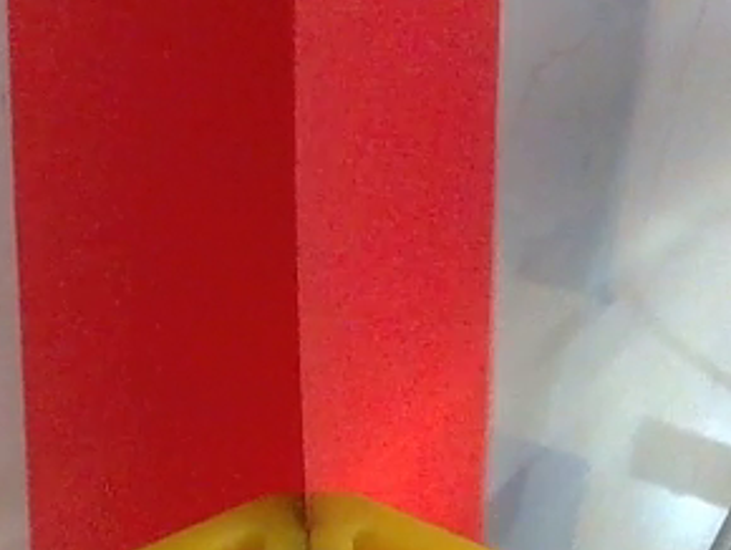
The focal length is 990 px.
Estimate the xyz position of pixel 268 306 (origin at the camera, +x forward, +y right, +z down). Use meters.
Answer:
(0.124, -0.012, 0.004)

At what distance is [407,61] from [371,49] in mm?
11

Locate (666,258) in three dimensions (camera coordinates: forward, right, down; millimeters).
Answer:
(312, 92, -5)

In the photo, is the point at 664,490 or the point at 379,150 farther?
the point at 664,490

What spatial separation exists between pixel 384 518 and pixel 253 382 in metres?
0.04

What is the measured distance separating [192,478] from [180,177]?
3.7 centimetres

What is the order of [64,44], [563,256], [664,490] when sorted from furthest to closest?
1. [664,490]
2. [563,256]
3. [64,44]

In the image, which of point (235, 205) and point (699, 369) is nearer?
point (235, 205)

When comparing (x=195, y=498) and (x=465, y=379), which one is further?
(x=465, y=379)

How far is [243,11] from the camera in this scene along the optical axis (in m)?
0.11

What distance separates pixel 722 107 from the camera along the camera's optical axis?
33.4cm

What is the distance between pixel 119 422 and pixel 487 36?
3.60 inches

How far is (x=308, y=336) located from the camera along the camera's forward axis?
0.13 meters

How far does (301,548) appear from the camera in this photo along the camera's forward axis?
8.1cm

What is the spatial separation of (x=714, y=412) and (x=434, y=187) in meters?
0.34

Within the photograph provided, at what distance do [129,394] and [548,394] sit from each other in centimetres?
14.9

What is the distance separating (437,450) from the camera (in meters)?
0.18

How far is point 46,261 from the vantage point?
94 mm

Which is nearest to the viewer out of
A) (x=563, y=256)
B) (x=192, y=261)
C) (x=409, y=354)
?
(x=192, y=261)

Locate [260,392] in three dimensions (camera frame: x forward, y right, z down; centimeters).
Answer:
(12.7, -1.3, 1.5)

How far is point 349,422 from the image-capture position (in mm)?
148

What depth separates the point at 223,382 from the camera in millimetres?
120

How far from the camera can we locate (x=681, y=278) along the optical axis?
336mm
